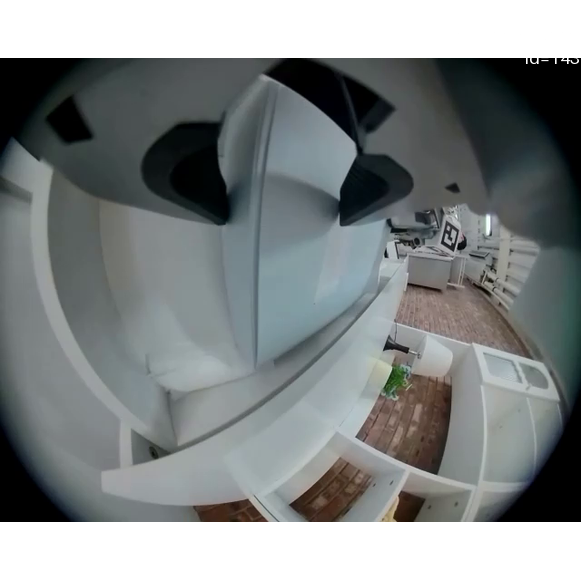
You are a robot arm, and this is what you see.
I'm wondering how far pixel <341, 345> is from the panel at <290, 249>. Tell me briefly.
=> About 11.4 cm, straight-line.
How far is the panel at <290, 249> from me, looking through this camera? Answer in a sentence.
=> The panel at <290, 249> sits about 8.6 cm away.
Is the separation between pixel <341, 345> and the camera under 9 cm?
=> No.
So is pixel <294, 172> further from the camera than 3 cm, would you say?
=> Yes.
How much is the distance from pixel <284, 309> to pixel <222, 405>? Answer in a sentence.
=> It's about 12.9 cm.
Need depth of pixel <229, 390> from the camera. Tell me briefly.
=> 13.4 cm from the camera.
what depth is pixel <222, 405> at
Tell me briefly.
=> Depth: 11.5 cm.
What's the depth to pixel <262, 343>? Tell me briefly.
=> Close to 11.0 cm.
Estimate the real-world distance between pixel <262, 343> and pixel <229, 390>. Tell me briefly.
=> 9.0 cm
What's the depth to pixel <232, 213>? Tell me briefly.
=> Around 7.4 cm.
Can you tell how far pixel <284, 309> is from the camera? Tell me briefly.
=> Around 10.6 cm.
